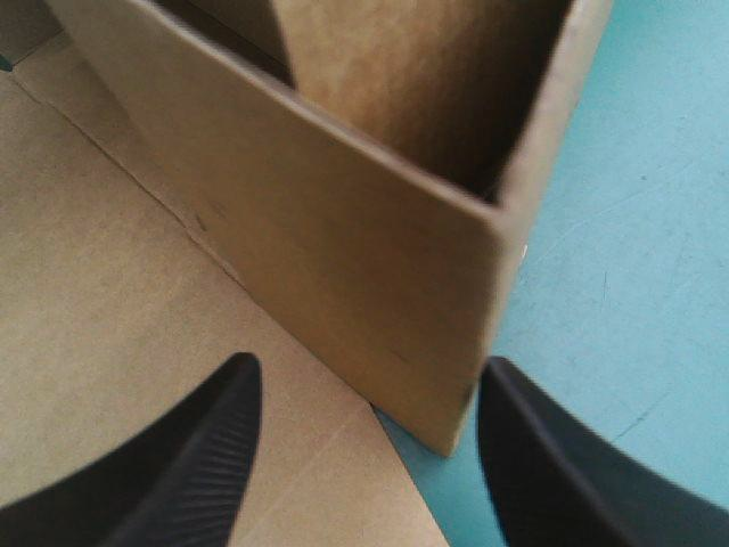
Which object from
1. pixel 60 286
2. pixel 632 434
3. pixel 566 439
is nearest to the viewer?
pixel 566 439

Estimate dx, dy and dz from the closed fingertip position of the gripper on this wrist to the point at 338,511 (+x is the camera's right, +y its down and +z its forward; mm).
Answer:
(-10, 64, 84)

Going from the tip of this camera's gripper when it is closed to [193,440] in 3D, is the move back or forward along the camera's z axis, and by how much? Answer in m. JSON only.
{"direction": "back", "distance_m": 0.039}

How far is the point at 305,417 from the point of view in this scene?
8.75 inches

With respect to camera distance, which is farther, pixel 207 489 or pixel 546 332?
pixel 546 332

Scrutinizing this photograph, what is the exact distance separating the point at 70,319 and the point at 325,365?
0.12 m

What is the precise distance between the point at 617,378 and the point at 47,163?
11.19 inches

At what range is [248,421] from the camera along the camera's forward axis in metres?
0.11

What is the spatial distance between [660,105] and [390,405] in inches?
7.70

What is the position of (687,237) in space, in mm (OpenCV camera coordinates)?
(138, -4, 241)

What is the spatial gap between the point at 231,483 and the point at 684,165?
0.793 feet

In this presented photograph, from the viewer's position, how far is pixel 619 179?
0.26m

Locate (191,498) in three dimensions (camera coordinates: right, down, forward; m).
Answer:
(-0.024, 0.035, 0.079)

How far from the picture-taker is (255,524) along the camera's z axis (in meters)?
0.21

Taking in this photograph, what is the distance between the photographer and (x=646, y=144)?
26.2 centimetres

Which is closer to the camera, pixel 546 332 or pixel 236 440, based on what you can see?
pixel 236 440

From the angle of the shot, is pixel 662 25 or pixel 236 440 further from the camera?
pixel 662 25

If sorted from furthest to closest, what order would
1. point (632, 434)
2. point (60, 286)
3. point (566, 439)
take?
point (60, 286) > point (632, 434) > point (566, 439)

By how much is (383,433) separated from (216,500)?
13.2 cm

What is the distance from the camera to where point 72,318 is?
250 millimetres

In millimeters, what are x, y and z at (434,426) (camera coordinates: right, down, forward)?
(22, 54, 170)

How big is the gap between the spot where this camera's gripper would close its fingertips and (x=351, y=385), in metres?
0.10

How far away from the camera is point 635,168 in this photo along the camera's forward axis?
25.8 cm

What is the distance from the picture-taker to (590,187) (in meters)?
0.26

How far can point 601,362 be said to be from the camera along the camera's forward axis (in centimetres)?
22.2

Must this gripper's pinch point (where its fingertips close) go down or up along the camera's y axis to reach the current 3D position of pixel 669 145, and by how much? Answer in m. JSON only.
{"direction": "up", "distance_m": 0.079}

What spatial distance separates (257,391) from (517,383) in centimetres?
5.3
